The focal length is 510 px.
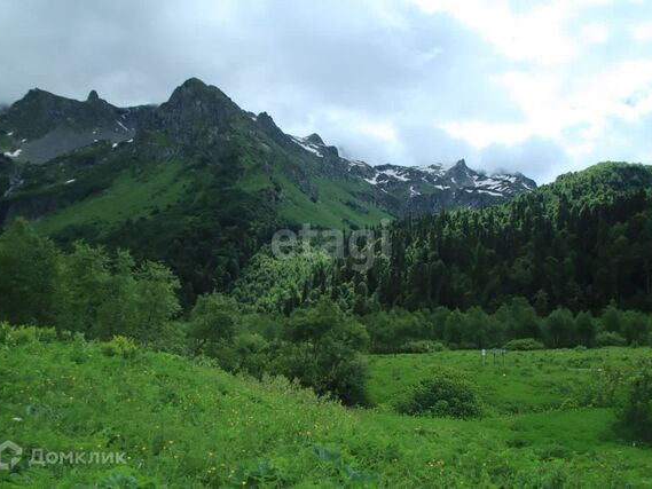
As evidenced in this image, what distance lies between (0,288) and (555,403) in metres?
55.1

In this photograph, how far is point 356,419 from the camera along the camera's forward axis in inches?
1027

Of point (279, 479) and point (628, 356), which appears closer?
point (279, 479)

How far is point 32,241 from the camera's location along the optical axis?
53.8 metres

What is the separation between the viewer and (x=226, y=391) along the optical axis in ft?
81.4

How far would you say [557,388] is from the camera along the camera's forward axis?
164 feet

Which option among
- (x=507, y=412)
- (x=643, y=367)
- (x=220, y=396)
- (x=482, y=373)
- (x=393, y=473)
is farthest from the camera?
(x=482, y=373)

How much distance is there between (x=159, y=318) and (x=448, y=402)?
3341 cm

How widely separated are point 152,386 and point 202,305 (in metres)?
46.1

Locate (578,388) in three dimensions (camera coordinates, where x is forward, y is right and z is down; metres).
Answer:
(44.15, 21.86, 12.53)

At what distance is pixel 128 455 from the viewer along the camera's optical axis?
13.2 meters

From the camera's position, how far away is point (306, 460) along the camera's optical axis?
1353cm

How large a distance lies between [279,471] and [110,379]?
10768mm

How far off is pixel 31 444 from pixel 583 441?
29.5 metres

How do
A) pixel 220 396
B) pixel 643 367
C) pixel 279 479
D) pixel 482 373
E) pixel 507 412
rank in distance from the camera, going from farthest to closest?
pixel 482 373, pixel 507 412, pixel 643 367, pixel 220 396, pixel 279 479

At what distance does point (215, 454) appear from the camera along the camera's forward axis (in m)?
13.6

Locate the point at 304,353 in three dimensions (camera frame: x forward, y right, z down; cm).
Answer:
(5605, -238, 1193)

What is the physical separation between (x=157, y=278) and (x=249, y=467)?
50218 millimetres

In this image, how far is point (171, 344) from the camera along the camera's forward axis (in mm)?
57989

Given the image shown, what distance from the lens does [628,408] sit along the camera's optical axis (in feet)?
111

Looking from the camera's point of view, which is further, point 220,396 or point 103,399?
point 220,396

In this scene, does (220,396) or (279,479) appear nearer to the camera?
(279,479)

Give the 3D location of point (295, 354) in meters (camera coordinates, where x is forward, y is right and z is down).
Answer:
(56.00, -3.38, 12.05)
